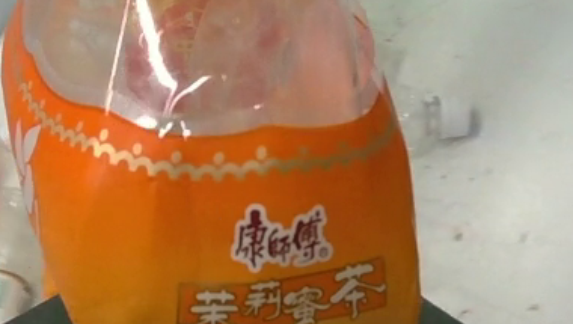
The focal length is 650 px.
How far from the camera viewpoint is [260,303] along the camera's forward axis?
0.070m

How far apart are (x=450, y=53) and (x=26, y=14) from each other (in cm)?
50.4

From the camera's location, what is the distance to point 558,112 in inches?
19.06

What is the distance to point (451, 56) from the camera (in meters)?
0.546

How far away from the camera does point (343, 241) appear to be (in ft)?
0.230

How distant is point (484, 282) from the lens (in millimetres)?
429

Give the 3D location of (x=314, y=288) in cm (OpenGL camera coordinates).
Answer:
(0.3, -1.4, -7.1)

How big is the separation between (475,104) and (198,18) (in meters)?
0.470

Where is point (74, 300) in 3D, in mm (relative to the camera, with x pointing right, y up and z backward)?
(-24, -16, -73)

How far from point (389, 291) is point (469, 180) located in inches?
16.47

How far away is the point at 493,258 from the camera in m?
0.436

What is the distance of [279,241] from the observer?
68 millimetres

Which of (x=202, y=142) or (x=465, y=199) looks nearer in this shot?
(x=202, y=142)

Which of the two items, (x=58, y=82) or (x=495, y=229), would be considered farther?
(x=495, y=229)

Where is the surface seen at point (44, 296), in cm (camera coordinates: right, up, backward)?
(-20.0, -11.1, -53.3)

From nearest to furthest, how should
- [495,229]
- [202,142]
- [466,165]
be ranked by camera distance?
[202,142] → [495,229] → [466,165]

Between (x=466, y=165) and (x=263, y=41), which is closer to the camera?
(x=263, y=41)

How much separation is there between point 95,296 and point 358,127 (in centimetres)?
3.4

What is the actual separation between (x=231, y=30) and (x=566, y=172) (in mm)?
436

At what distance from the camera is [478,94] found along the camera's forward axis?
1.694 feet

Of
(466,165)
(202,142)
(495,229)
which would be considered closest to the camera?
(202,142)

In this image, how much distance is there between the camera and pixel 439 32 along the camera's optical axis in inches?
22.24
